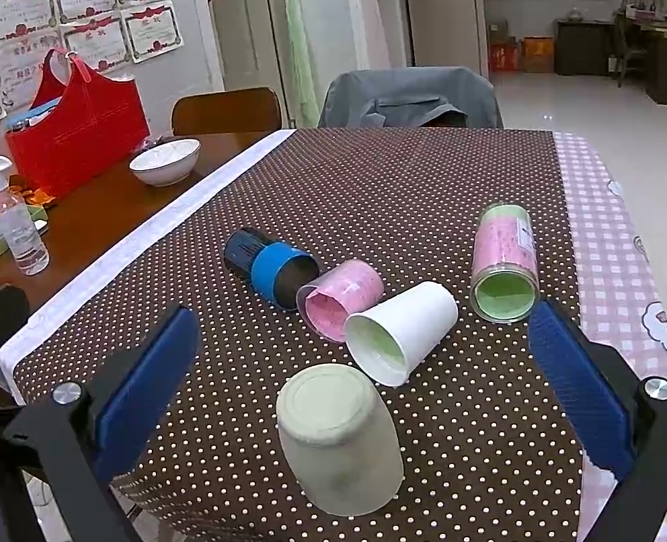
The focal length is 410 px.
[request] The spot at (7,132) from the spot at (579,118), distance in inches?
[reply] 133.8 in.
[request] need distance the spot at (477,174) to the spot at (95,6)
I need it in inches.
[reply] 51.5 in.
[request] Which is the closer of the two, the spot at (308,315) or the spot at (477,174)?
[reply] The spot at (308,315).
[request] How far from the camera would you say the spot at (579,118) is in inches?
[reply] 102.5 in.
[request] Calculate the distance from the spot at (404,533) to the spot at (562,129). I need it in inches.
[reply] 116.2 in.
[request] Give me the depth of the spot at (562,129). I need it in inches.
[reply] 97.5 in.
